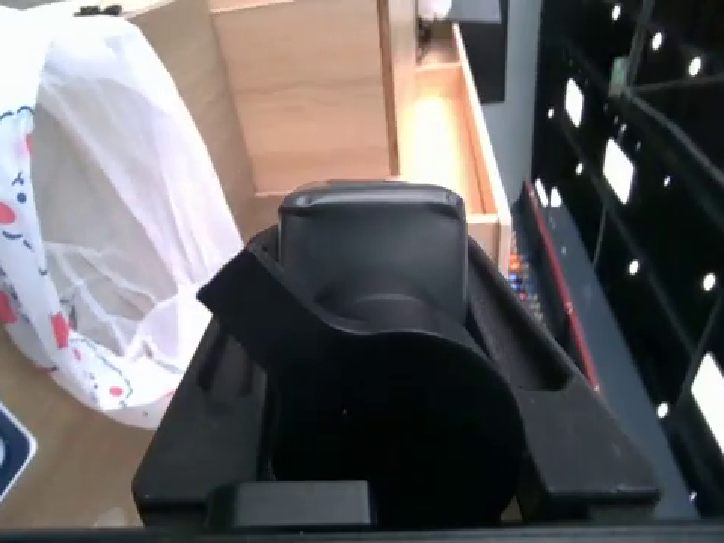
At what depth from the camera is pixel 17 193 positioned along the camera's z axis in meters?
0.269

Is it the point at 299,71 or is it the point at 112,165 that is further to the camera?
the point at 299,71

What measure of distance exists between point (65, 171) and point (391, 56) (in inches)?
19.77

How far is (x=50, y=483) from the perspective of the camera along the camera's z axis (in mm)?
393

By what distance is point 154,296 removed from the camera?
508 millimetres

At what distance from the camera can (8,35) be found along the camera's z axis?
0.278m

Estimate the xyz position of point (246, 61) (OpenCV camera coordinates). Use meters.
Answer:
(-0.179, -0.327, 0.752)

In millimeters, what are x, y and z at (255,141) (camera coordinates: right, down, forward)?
(-179, -220, 821)

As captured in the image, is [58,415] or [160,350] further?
[160,350]

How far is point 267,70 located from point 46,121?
43.6 centimetres

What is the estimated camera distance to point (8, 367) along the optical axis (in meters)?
0.348

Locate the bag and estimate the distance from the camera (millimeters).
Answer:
(76, 225), 420 millimeters

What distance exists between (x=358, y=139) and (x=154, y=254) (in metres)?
0.425

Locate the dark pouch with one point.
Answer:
(373, 243)

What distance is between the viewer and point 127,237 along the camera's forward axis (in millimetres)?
477

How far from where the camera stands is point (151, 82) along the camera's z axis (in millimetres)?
380

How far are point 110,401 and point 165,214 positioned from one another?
0.625 ft

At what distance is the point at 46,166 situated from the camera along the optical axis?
1.260 feet

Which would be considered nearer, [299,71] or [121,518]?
[121,518]
